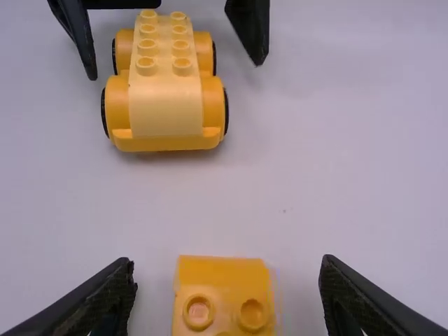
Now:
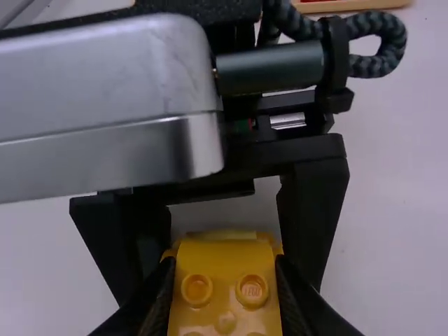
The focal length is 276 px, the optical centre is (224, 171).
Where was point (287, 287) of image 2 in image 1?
on the gripper
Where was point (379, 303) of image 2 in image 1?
[270, 96]
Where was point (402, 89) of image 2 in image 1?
out of view
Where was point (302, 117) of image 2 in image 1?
out of view
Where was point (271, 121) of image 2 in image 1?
out of view
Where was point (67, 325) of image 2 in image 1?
[22, 105]
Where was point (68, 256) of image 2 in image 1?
[17, 70]
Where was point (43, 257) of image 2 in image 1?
out of view
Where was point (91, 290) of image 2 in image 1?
[42, 88]
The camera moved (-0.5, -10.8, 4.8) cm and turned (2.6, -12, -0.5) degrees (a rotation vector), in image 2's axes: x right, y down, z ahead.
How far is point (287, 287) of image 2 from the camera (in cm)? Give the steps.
In image 1: it moves with the camera, so can't triangulate
Depth by eye ~ 7.0 cm
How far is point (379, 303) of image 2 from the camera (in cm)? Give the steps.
In image 1: (270, 96)
Lens distortion: small
With the camera's turn undone = (270, 96) rotated by (-2.6, 12, 0.5) degrees = (332, 106)
Shift in y = 106 - 303 = -197 px
Pixels from centre = 106 - 171 = -65 px
Depth = (focal length * move down - pixels from centre * move ahead) / shift = (276 * (-10.8) - (-65) * 4.8) / (-197) = (-2980.8 - (-312)) / (-197) = -2668.8 / (-197) = 13.5 cm
